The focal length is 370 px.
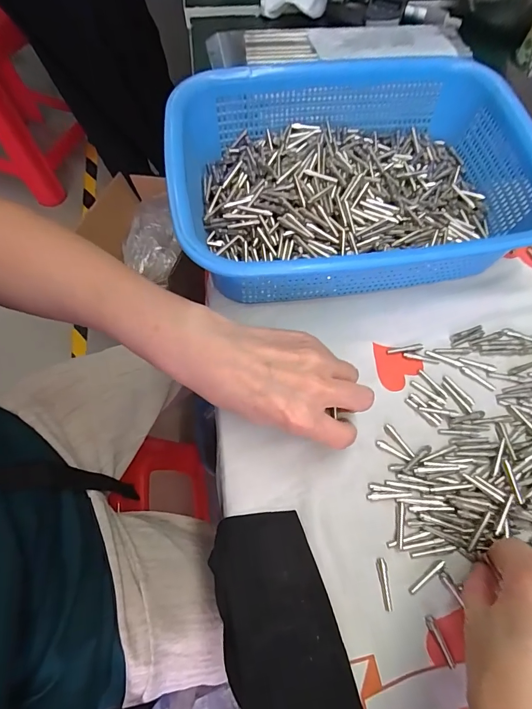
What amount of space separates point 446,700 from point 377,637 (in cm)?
4.9

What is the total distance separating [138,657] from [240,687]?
19.8 centimetres

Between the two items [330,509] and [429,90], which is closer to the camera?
[330,509]

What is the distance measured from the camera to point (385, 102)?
14.32 inches

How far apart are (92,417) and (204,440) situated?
0.498 metres

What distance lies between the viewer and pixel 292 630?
0.217 metres

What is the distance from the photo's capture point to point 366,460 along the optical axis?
260 millimetres

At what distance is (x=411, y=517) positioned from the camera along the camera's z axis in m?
0.243

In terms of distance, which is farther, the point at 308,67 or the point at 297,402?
the point at 308,67

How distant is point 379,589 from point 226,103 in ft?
1.308

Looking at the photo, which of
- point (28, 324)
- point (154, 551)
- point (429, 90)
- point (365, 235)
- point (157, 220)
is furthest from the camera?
point (157, 220)

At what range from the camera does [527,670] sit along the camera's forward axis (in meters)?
0.145

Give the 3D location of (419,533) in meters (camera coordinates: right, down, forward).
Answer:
(0.103, 0.121, 0.239)

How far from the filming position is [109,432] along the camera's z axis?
1.580ft

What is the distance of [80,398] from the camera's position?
1.571 feet

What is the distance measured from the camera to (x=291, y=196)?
12.38 inches

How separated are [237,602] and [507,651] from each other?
5.74 inches

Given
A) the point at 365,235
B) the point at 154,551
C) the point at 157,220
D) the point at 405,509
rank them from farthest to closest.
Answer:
the point at 157,220, the point at 154,551, the point at 365,235, the point at 405,509

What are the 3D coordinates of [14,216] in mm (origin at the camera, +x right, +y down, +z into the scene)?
(-163, -88, 251)

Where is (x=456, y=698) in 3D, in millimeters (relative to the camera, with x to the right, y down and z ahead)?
(111, 201, 202)

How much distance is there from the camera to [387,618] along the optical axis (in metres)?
0.220

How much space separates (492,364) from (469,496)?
0.108 m

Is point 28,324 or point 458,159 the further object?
point 28,324
